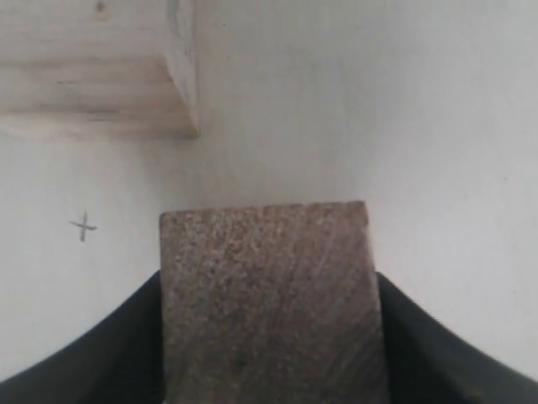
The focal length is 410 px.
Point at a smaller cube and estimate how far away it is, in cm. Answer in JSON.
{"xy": [265, 253], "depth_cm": 9.0}
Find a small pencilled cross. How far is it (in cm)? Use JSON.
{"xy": [82, 225], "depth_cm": 14.1}
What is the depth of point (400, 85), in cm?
15.0
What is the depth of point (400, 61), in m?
0.151
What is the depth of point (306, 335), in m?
0.086
